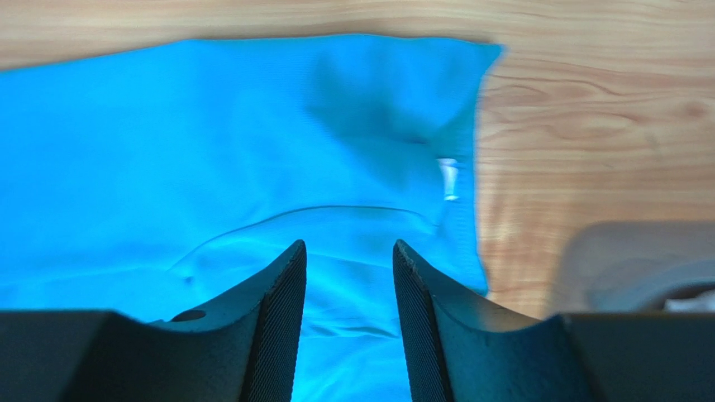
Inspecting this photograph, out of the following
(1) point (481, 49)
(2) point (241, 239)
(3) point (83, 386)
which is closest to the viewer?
(3) point (83, 386)

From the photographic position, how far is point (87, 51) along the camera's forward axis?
0.631 ft

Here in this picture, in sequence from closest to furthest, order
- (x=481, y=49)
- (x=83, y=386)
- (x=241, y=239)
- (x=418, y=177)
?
(x=83, y=386) → (x=481, y=49) → (x=418, y=177) → (x=241, y=239)

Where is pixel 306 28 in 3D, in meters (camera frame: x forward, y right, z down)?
(0.183, -0.024, -0.088)

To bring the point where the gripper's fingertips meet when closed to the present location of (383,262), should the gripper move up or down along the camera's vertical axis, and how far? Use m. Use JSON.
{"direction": "down", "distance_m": 0.024}

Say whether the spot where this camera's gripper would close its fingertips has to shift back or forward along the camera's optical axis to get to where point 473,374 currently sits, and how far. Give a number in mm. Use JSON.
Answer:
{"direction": "back", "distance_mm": 95}

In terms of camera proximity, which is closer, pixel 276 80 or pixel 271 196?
pixel 276 80

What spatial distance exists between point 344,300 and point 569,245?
151 mm

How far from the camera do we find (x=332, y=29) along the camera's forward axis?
0.600 feet

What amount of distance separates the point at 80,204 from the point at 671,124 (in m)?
0.35

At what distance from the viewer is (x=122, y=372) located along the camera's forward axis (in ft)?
0.12

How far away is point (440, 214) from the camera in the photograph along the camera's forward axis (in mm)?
220

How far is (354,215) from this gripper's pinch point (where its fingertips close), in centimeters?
7.2

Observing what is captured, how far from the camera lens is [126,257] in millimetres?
244

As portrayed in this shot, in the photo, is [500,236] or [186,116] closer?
[186,116]

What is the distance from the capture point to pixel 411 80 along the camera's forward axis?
0.625ft

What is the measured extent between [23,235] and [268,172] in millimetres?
179

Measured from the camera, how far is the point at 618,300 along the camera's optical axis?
24.1 centimetres

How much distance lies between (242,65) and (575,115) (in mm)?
182

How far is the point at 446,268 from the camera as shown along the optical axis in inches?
9.33

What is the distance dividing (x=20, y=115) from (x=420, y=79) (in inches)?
9.06

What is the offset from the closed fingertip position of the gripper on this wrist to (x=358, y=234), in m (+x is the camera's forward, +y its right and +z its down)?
(0.077, 0.004, 0.005)

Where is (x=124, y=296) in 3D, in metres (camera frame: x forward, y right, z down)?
(0.258, -0.165, 0.070)

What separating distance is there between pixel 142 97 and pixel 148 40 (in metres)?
0.03

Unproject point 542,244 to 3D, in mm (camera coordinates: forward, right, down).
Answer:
(228, 120, 29)

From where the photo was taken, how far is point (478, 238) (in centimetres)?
22.8

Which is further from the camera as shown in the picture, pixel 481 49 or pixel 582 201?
pixel 582 201
